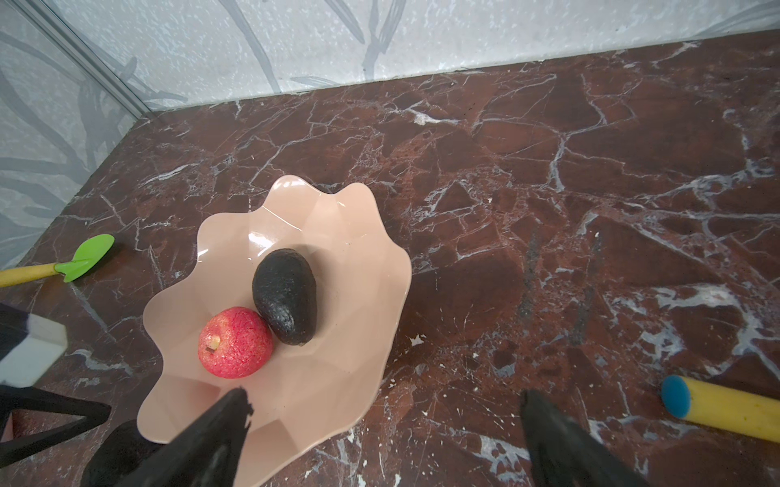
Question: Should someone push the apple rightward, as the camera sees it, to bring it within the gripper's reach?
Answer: Yes

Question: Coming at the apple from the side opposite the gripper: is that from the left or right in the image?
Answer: Left

